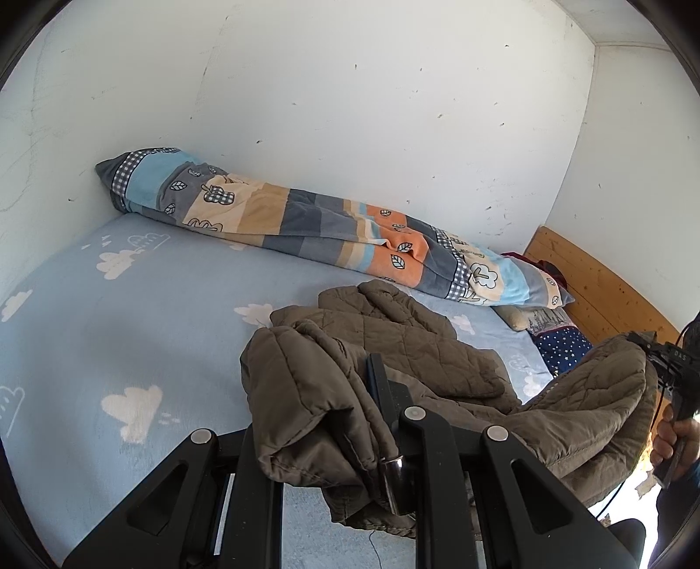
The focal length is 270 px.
1. Give a pixel on a rolled patchwork blanket, and its distance along the optical axis in cm.
(306, 227), 73.8 cm
2. Give the depth of point (514, 365) relative to the camera. Give it in cm. Just the number.
65.0
3. Locate the bed and estimate the distance from the camera (cm).
(131, 333), 33.7 cm
4. Kindly provide the distance between point (501, 149) and the white wall seen at (350, 87). Give it in cm. Just the number.
77.5
